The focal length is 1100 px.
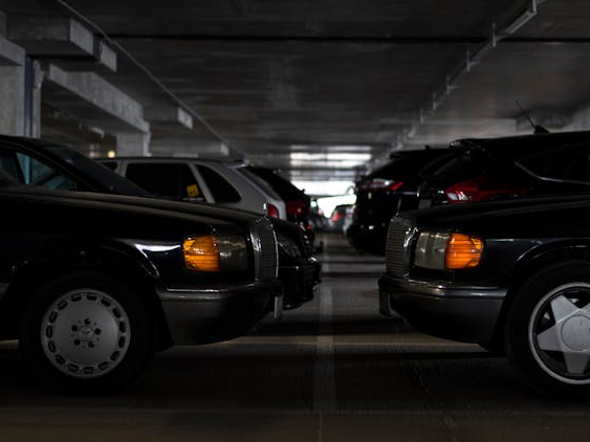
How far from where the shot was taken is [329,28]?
842 inches

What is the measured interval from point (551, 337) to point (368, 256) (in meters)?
18.2

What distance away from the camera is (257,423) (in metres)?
5.22

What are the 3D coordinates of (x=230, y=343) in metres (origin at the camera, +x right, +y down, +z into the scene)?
(-0.48, 0.91, 8.19)

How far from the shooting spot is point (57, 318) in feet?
19.1

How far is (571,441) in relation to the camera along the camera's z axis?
484 cm

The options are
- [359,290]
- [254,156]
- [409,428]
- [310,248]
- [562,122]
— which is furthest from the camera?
[254,156]

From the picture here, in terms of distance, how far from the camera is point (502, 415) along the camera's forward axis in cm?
543

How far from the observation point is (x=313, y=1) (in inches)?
742

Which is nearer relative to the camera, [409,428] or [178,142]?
[409,428]

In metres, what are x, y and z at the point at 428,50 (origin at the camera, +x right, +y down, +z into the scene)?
(2.91, -3.73, 23.97)

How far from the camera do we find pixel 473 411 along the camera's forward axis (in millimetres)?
5536

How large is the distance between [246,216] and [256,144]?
44242mm

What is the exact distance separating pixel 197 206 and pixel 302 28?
599 inches

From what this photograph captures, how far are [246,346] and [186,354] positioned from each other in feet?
1.86

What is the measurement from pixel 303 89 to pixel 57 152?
22.8 m

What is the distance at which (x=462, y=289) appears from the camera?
19.2 ft

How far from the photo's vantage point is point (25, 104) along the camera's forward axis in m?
23.0

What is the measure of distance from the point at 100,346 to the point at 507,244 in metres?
2.24

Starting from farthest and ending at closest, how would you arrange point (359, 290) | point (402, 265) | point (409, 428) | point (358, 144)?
point (358, 144), point (359, 290), point (402, 265), point (409, 428)

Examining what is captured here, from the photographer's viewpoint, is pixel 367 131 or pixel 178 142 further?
pixel 178 142

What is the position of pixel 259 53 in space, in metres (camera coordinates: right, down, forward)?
(-0.79, -3.70, 24.34)
